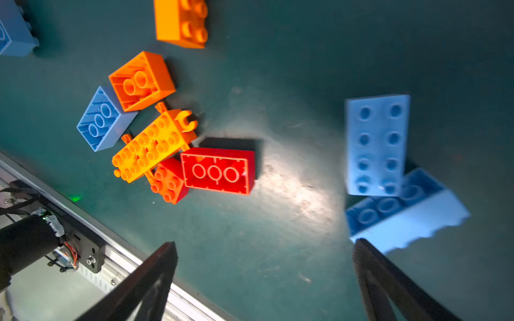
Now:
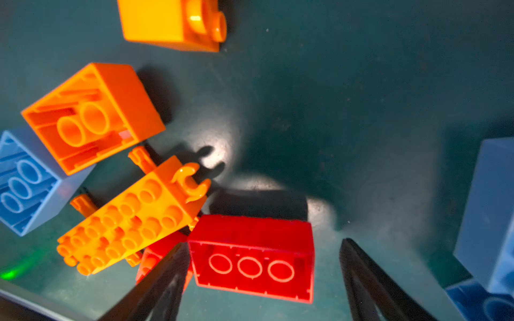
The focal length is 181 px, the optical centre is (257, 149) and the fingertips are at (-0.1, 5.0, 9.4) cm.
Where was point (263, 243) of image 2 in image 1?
[221, 154]
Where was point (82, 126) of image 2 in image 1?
[134, 84]
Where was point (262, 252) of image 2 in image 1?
[220, 161]
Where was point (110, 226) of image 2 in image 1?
[142, 145]
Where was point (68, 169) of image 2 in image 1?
[124, 108]
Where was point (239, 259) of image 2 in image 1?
[209, 167]
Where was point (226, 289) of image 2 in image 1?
[201, 188]
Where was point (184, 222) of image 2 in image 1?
[180, 142]
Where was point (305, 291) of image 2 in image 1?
[243, 187]
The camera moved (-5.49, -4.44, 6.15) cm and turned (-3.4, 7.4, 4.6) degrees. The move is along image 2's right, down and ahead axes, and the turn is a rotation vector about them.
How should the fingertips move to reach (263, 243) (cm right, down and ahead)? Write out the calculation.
Match in image 1: (221, 154)
Lens distortion: small
Without the rotation = (221, 154) rotated by (3.4, -7.4, -4.6) degrees = (196, 147)
Parallax in y = 147 − 243 = -96 px
Pixels from centre = 147 − 149 = -2 px
Depth = (focal length × move down − pixels from centre × move ahead) / parallax = (181 × (-4.44) − (-2) × 6.15) / (-96) = (-803.64 − (-12.3)) / (-96) = -791.34 / (-96) = 8.2 cm
Right of the camera ≈ 0.3 cm
Down from the camera ≈ 4.0 cm
From the fingertips = (right, down, depth) − fingertips = (0.3, 4.0, 8.2) − (-0.1, 5.0, 9.4) = (0.4, -1.0, -1.2) cm
Would closing now pinch that exact spot? maybe
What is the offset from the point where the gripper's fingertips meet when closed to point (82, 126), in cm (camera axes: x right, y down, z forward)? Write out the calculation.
Match in image 1: (134, 84)
Lens distortion: small, but non-square pixels can throw off triangulation
Depth by eye ≈ 8.0 cm
Right of the camera ≈ -7.8 cm
Down from the camera ≈ -0.9 cm
From the fingertips = (right, down, depth) − fingertips = (-7.8, -0.9, 8.0) − (-0.1, 5.0, 9.4) = (-7.7, -5.9, -1.4) cm
Would closing now pinch that exact spot? no
